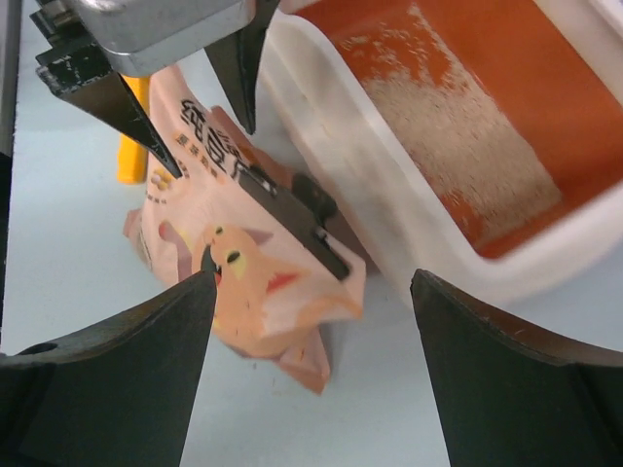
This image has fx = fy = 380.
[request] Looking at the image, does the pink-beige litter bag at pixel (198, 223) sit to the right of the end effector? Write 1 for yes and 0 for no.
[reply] 0
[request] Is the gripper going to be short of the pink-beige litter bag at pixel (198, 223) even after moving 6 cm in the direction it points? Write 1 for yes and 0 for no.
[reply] 1
